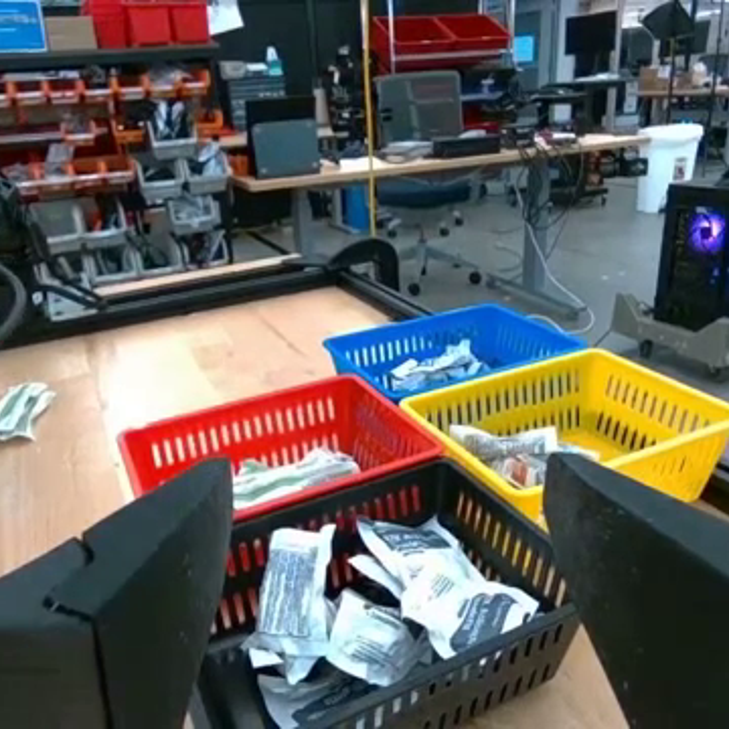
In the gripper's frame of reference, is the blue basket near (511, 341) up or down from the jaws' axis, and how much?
down 0.100 m

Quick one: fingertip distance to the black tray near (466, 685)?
0.168 m

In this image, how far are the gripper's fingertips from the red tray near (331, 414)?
0.314 m

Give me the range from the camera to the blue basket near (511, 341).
0.503 m

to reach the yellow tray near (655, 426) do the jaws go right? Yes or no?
yes

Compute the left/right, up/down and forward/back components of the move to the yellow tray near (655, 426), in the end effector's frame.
right 0.186 m; down 0.112 m; forward 0.257 m

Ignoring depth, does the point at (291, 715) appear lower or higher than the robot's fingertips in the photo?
lower

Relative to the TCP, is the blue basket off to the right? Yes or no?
yes

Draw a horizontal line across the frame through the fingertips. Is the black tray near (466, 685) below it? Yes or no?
yes

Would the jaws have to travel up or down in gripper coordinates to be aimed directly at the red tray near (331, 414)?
down

